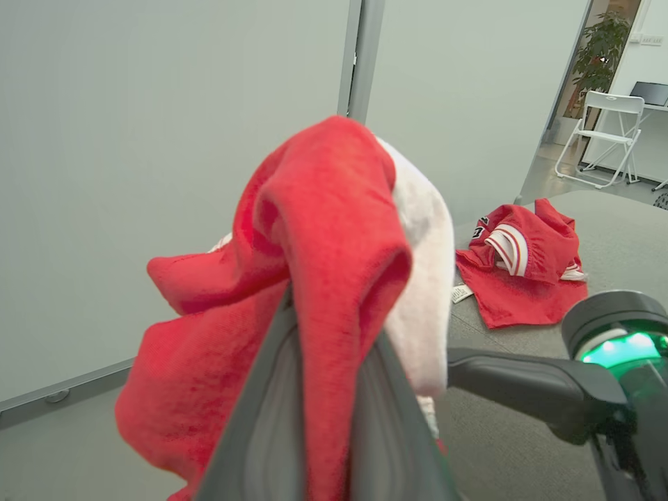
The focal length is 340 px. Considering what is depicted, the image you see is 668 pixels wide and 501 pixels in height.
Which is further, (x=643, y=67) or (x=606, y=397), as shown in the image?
(x=643, y=67)

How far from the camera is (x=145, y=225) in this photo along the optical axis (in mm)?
525

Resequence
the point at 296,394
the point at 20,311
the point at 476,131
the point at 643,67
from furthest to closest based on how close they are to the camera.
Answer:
1. the point at 643,67
2. the point at 476,131
3. the point at 20,311
4. the point at 296,394

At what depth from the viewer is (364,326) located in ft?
0.233

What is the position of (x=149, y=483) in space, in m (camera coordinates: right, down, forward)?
(-0.280, 0.356, 0.502)

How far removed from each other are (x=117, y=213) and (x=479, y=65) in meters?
0.927

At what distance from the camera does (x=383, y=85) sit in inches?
28.17

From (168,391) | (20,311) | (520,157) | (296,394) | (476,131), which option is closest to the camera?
(296,394)

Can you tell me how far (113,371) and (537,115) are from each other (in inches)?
58.30

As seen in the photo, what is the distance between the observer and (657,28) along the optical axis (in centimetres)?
303.6

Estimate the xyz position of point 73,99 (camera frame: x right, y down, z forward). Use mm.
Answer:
(-328, -190, 397)

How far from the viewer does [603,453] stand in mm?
112

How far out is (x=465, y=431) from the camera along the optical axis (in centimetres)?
42.6

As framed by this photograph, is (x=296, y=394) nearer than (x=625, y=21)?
Yes

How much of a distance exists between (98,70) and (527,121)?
4.218 ft

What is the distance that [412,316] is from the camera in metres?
0.097

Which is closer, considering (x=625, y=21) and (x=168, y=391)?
(x=168, y=391)

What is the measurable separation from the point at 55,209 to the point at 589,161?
4.607 m

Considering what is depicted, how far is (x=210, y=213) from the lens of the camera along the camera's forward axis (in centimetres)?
59.0

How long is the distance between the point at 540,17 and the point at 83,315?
1.362m

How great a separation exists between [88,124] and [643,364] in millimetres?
564

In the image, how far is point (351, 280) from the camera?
0.229 feet

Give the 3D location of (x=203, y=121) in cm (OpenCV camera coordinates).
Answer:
(-20.2, -20.3, 51.3)
